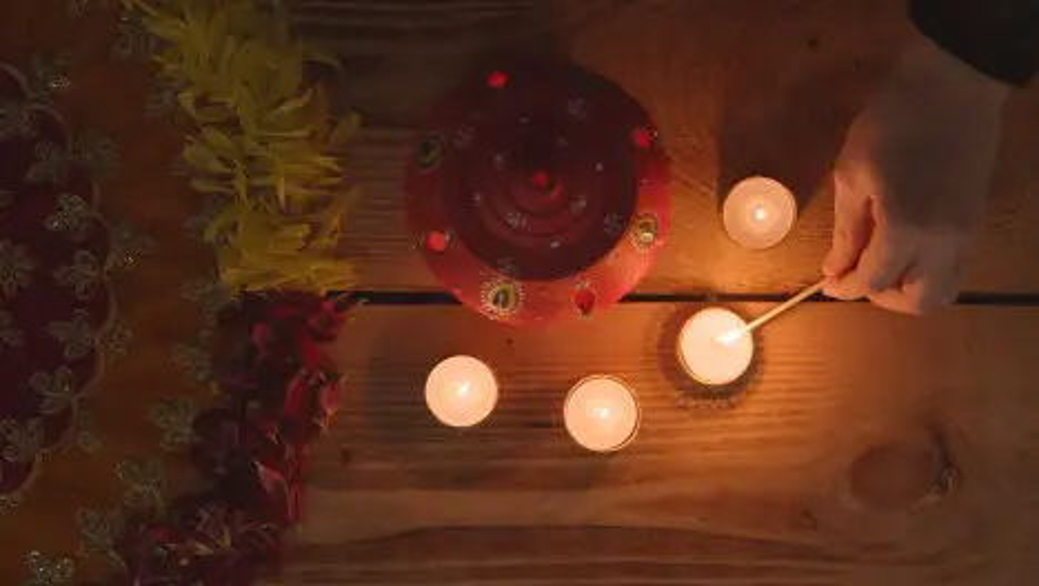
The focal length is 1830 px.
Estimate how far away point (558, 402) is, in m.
0.914
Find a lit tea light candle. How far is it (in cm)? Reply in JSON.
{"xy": [715, 347], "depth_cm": 90.8}
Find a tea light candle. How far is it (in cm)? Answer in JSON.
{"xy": [602, 413], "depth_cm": 89.6}
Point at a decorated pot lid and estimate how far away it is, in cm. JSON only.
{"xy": [538, 192], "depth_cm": 84.5}
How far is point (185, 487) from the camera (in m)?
0.895
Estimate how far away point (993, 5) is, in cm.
73.6
